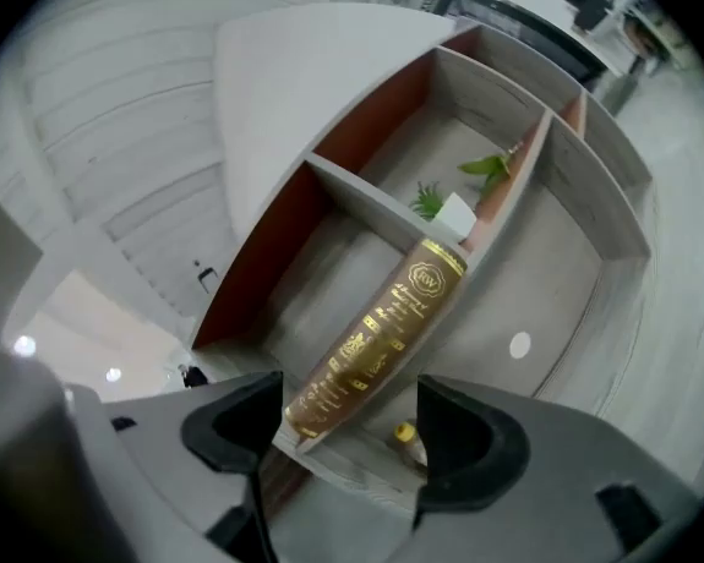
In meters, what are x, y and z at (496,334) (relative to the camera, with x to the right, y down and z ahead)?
(0.255, 0.092, 0.271)

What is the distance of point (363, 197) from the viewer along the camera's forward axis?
0.192 meters

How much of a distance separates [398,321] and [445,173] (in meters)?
0.303

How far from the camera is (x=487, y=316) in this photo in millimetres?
275

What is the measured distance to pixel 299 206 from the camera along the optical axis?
0.241 metres

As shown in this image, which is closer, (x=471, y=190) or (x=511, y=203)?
(x=511, y=203)

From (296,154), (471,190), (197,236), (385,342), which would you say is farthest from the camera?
(197,236)

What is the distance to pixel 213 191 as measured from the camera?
4.822 ft

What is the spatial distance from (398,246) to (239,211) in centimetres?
185.9

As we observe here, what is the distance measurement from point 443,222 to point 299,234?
21.5 cm

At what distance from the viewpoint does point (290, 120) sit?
72.3cm

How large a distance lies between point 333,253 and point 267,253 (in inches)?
4.44

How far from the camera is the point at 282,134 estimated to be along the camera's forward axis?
798mm

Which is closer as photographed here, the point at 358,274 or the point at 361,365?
the point at 361,365

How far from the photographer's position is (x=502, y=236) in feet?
0.891

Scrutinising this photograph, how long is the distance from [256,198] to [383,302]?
153.8cm

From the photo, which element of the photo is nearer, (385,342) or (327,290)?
(385,342)

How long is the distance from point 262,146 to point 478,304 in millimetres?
1318

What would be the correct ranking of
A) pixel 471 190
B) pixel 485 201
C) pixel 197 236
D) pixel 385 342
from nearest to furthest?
pixel 385 342
pixel 485 201
pixel 471 190
pixel 197 236

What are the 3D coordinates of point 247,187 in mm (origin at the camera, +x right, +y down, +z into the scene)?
(-822, -751, 1269)

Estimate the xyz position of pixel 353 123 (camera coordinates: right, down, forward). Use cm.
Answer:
(0.2, -20.9, 20.2)

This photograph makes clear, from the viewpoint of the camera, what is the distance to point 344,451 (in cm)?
22.4

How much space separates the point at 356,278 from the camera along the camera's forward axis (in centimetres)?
31.2
